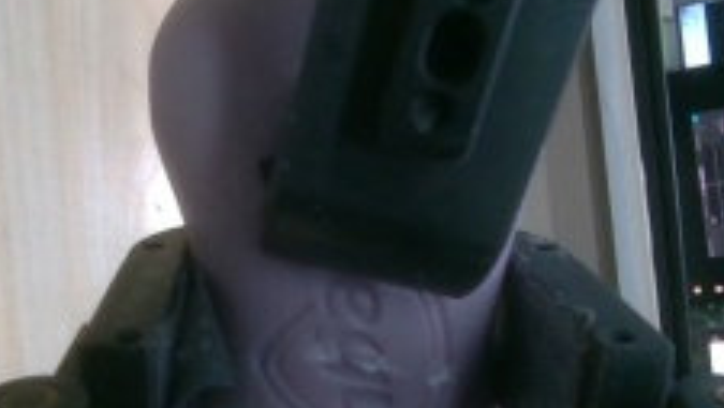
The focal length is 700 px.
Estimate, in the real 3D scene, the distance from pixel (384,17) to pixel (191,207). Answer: They're about 3.5 cm apart.
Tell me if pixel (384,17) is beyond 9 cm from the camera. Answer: Nope
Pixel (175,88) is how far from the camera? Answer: Depth: 7.4 cm.
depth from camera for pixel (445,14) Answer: 5.2 cm.
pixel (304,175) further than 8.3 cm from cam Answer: Nope
